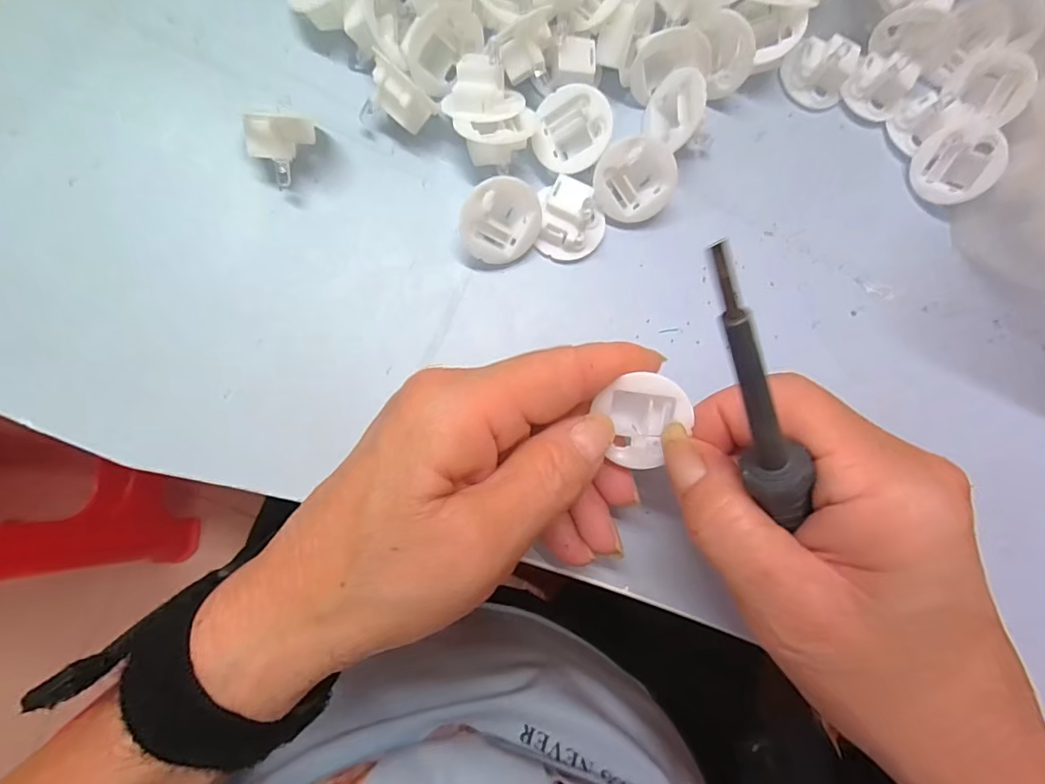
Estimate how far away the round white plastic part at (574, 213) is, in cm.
21.1
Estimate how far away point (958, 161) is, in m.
0.228
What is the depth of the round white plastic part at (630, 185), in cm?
21.6
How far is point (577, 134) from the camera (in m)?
0.204
